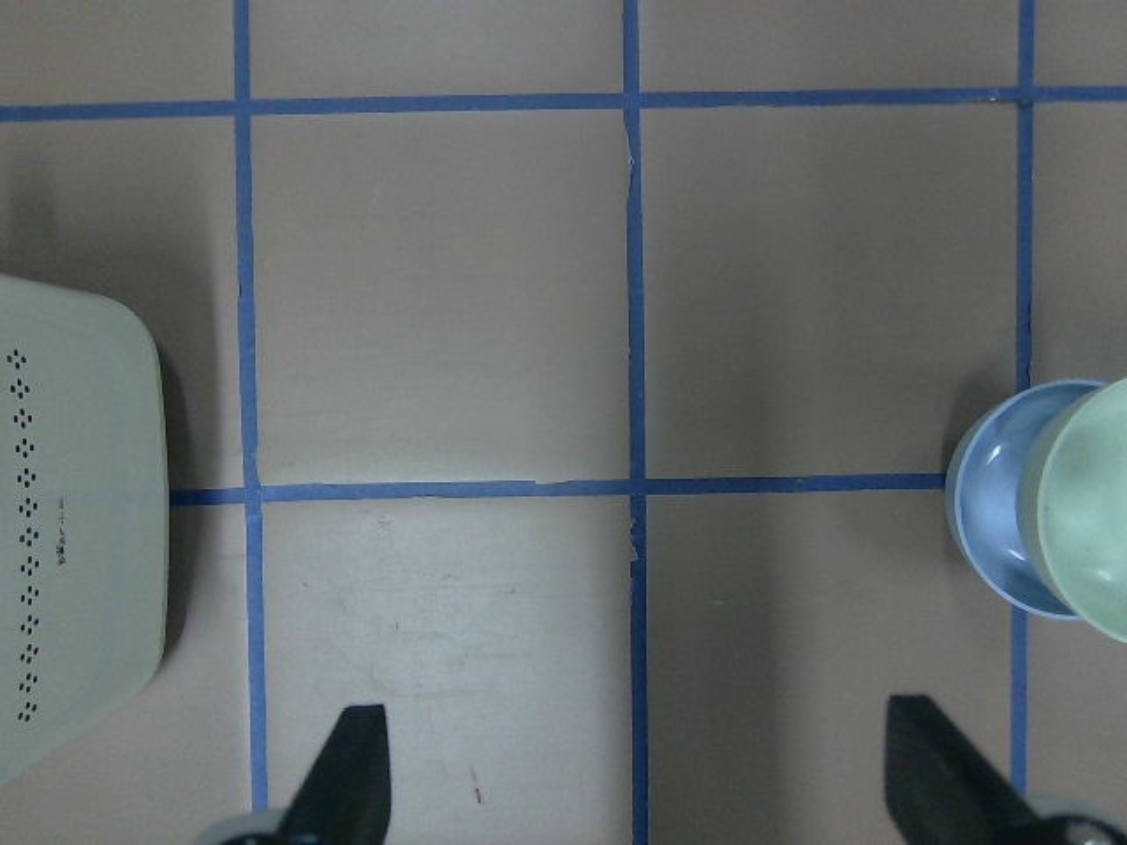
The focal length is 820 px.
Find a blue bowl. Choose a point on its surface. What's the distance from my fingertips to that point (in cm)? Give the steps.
Where the fingertips would meet: pixel (631, 718), depth ≈ 16.0 cm
Blue bowl: pixel (983, 476), depth ≈ 47.7 cm
Forward = object depth − fingertip depth = 47.7 − 16.0 = 31.7 cm
Right of the fingertips ≈ 23.0 cm
Down from the fingertips ≈ -2.8 cm
Distance = √(forward² + right² + down²) = √(31.7² + 23.0² + (-2.8)²) = 39.3 cm
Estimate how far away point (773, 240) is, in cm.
50.3
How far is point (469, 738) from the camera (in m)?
0.513
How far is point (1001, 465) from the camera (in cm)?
47.5
